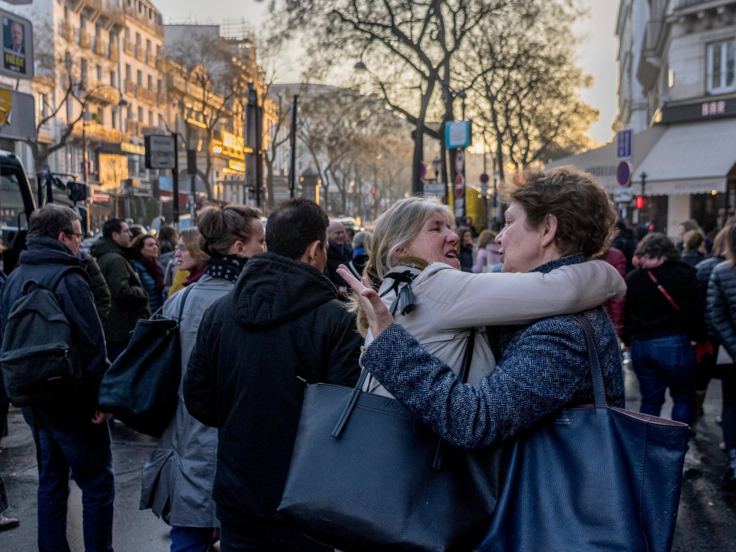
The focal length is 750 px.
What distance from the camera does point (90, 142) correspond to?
47488mm

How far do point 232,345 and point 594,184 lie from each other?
55.0 inches

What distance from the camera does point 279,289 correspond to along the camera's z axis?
2652mm

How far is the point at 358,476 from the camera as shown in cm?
172

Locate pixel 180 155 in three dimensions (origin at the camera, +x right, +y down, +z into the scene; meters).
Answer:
(-14.26, -9.16, 56.66)

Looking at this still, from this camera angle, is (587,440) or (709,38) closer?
(587,440)

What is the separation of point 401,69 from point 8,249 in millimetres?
15649

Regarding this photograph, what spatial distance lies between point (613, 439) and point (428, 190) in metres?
18.6

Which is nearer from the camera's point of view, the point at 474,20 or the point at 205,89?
the point at 474,20

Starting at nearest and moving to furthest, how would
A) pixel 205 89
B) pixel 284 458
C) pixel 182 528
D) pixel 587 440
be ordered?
pixel 587 440, pixel 284 458, pixel 182 528, pixel 205 89

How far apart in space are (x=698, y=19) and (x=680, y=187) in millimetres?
5956

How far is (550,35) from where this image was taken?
25099mm

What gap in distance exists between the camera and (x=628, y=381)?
358 inches

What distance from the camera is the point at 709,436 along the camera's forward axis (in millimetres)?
6693

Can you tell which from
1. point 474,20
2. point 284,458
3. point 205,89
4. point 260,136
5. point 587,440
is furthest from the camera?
point 205,89

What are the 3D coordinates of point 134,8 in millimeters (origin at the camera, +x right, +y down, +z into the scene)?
(-17539, -20029, 55835)

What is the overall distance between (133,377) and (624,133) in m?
14.9

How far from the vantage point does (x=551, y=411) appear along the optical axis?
1.68m

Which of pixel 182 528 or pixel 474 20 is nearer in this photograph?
pixel 182 528

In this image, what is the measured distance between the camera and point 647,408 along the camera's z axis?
18.8 ft

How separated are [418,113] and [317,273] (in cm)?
2364

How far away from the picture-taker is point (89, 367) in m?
3.61

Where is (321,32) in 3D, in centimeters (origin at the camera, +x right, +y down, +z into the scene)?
(-136, -719, 2205)
